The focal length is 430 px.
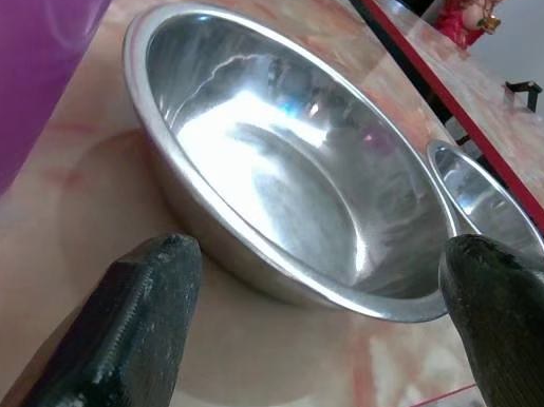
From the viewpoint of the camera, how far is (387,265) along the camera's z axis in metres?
0.215

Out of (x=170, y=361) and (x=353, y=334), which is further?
(x=353, y=334)

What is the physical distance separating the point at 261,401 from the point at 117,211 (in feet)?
0.269

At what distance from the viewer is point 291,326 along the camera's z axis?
6.52 inches

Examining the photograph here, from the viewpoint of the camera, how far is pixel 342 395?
158mm

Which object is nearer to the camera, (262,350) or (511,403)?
(511,403)

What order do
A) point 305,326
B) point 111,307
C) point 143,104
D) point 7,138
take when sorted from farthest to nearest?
point 305,326
point 143,104
point 7,138
point 111,307

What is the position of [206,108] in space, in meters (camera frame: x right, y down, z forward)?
(-0.031, -0.046, 0.209)

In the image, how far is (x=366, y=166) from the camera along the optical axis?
248 millimetres

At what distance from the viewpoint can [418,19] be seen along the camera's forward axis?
1.071 m

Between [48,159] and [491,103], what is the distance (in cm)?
87.1

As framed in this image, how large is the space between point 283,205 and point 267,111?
5.9 cm

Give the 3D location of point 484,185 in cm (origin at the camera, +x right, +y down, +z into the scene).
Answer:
(17.2, -1.5, 34.2)

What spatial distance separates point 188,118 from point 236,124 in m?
0.030

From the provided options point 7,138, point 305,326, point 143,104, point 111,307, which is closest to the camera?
point 111,307

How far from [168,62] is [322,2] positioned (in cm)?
47.1

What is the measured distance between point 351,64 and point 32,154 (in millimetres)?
363

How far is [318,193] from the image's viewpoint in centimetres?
23.1

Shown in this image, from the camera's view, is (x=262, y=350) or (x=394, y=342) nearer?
(x=262, y=350)

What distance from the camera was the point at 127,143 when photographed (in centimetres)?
17.8

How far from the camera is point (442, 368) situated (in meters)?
0.203

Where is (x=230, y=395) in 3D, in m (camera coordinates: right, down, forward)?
(-0.013, 0.060, 0.132)

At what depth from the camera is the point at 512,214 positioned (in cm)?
34.1
